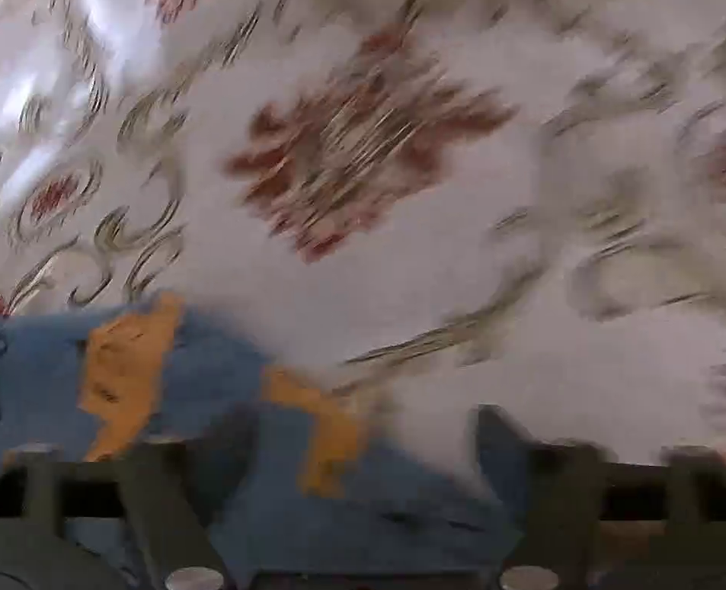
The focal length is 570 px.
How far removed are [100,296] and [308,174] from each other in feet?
0.416

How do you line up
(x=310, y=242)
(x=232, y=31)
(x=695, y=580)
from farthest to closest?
1. (x=232, y=31)
2. (x=310, y=242)
3. (x=695, y=580)

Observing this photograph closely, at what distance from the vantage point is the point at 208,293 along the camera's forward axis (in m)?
0.260

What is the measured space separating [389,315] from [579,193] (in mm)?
100

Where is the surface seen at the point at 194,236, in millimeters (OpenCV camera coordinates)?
(-88, -30, 289)

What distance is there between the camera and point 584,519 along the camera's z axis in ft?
0.221

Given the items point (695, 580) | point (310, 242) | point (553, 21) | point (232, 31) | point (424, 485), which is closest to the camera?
point (695, 580)

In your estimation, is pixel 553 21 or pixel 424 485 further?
pixel 553 21

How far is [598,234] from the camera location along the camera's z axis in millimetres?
221

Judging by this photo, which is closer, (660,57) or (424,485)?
(424,485)

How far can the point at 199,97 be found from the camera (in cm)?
36.5

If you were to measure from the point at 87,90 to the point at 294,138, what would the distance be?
0.183m

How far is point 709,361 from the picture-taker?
173 mm

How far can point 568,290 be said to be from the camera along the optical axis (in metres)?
0.210

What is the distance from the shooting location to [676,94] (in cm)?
25.8

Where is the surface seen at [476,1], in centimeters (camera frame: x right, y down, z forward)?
(7.3, -18.9, 32.8)

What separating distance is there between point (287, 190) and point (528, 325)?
5.75 inches

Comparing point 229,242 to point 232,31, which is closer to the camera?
point 229,242

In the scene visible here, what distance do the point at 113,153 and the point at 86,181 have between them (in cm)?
2.8

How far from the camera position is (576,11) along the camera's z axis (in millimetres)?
314

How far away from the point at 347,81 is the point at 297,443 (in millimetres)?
241

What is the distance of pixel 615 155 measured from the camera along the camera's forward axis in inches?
9.49

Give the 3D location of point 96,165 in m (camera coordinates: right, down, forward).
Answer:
(-0.176, -0.084, 0.339)
